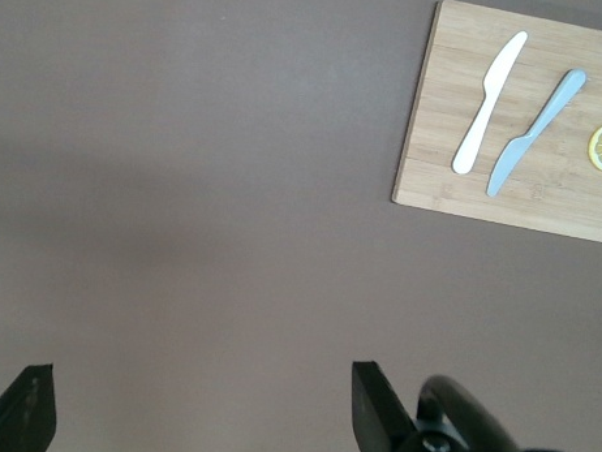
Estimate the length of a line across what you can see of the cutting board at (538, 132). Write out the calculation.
True size ≈ 24.1 cm
Opposite edges: (520, 226), (561, 22)
Size in the image = √((561 − 520)² + (226 − 22)²) = 208 px
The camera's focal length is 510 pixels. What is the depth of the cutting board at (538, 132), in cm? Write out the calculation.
Distance from the camera = focal length × true size ÷ size in the image = 510 × 24.1 ÷ 208 = 59.1 cm
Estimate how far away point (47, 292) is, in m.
0.621
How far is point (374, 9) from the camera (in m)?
0.578
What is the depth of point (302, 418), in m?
0.651
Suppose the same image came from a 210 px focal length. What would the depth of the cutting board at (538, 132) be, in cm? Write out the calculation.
Distance from the camera = focal length × true size ÷ size in the image = 210 × 24.1 ÷ 208 = 24.3 cm
